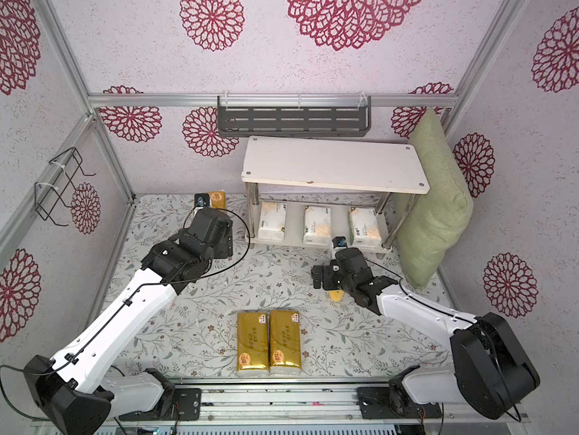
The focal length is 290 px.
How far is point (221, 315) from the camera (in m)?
0.911
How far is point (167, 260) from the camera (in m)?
0.485
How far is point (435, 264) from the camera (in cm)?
90.1
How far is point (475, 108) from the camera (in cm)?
92.3
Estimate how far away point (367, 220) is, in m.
1.001
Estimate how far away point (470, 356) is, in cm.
43.2
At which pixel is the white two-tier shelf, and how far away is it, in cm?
(389, 168), 82.6 cm
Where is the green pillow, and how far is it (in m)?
(432, 221), 0.776 m
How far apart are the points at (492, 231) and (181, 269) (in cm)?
88.7
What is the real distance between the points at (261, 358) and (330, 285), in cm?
26.6
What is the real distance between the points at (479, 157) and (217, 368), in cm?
99.6
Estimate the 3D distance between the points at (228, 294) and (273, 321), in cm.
19.6
